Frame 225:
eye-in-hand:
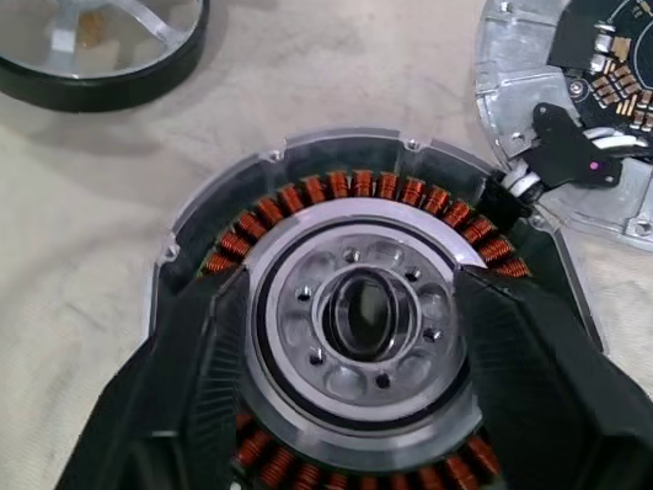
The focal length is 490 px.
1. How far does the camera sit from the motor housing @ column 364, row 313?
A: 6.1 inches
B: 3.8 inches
B
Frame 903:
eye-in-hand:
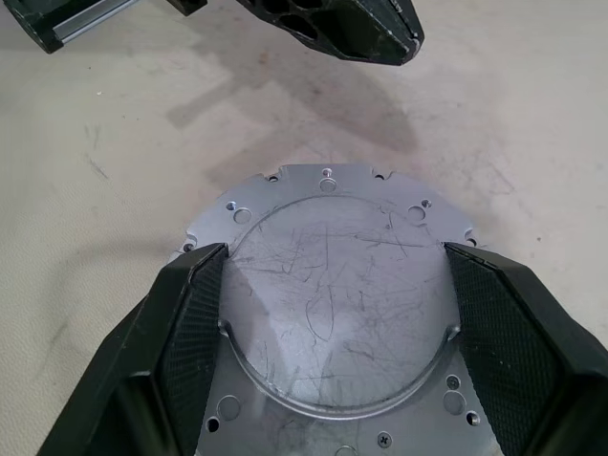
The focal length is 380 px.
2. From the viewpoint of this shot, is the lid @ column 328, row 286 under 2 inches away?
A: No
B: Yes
A
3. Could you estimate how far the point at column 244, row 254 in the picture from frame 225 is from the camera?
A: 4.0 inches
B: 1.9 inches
A
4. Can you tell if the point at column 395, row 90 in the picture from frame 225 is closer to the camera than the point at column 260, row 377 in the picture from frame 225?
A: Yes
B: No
B
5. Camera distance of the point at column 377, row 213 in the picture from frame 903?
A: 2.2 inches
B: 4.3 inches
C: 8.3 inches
B
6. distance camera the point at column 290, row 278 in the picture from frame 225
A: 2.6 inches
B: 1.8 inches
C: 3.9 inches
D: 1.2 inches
C
